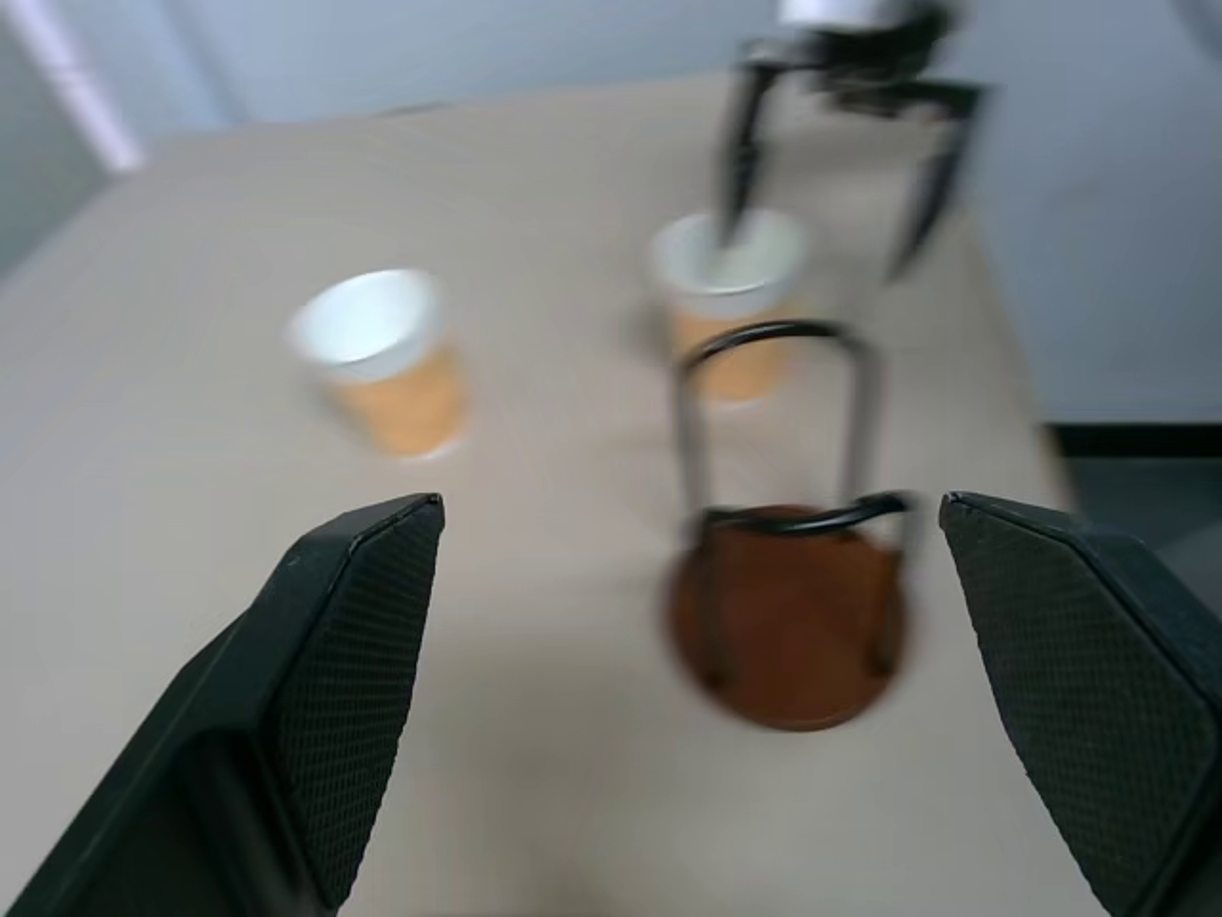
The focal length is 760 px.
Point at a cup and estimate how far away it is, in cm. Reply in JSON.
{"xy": [392, 386], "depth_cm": 37.3}
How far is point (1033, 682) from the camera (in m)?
0.081
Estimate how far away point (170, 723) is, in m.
0.059
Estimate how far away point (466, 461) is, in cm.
41.3
